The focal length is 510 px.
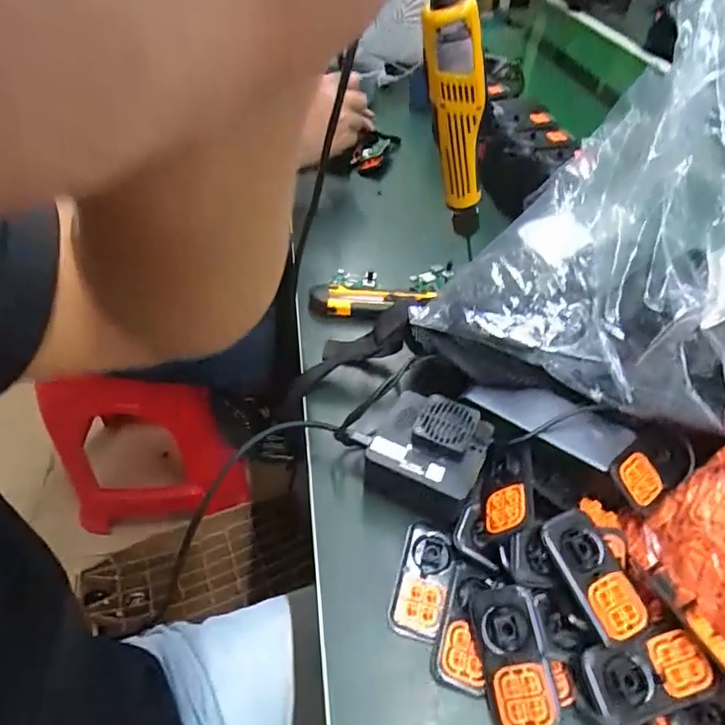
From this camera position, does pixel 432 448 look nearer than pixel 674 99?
No

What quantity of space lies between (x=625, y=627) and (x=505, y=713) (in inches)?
3.32

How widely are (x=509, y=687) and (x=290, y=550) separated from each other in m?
0.865

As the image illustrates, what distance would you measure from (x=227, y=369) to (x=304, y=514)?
46.0 cm

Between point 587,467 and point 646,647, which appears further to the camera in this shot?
point 587,467

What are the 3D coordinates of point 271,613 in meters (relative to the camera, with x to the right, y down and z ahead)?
(-0.086, 0.239, 0.491)

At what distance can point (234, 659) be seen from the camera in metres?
0.461

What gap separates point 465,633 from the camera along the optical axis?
1.049 feet

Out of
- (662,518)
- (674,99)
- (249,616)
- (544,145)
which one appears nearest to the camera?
(674,99)

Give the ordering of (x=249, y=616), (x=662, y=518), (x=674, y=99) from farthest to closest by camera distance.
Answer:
(x=249, y=616)
(x=662, y=518)
(x=674, y=99)

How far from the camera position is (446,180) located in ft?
1.528

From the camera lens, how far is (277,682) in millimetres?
450

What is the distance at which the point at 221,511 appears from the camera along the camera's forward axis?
44.62 inches

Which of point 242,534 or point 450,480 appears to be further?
point 242,534

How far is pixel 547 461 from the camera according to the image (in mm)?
361

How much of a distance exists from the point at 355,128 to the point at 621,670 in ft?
2.061

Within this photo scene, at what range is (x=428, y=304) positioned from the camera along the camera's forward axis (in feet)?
1.387

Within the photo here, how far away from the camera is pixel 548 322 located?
1.215 ft

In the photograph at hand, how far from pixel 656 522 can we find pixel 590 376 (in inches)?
4.16

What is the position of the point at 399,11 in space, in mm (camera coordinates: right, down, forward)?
(54, -517, 754)

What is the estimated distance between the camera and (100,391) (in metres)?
0.904

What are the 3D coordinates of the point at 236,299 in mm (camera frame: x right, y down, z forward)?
(-47, -23, 193)

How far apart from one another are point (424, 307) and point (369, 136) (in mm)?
439
